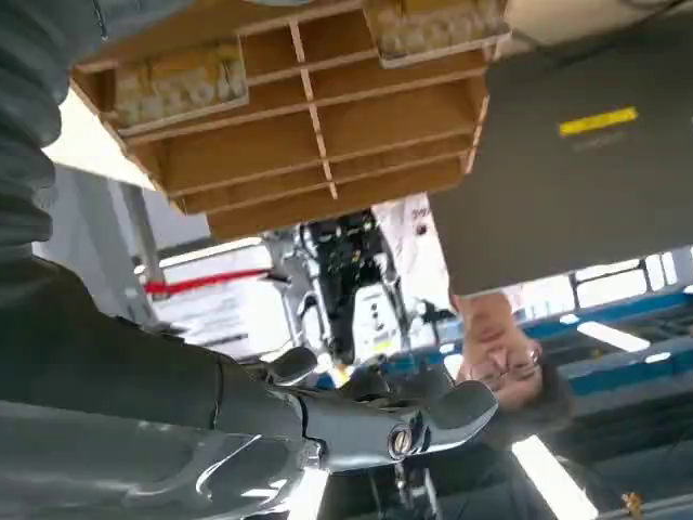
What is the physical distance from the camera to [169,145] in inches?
11.33

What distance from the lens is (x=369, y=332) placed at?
224.1cm

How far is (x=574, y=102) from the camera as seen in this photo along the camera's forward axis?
1.455 feet

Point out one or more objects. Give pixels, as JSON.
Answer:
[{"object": "box", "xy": [322, 142]}]

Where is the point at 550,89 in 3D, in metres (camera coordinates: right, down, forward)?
(0.202, -0.169, 0.454)

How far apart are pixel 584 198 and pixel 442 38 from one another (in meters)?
0.28

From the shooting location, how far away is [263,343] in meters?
7.34

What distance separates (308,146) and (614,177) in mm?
290

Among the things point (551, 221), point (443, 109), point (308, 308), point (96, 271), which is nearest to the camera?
point (443, 109)

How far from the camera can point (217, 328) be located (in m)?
7.41

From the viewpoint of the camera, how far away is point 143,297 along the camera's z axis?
1566 mm

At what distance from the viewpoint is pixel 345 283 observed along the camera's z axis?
7.643 feet

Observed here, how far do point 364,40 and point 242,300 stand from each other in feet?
24.22

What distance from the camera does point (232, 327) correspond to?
7394mm

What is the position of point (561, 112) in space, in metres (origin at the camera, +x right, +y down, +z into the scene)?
(0.208, -0.143, 0.442)

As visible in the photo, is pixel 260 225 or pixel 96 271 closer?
pixel 260 225

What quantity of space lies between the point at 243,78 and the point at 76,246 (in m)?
1.46

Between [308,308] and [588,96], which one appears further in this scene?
[308,308]
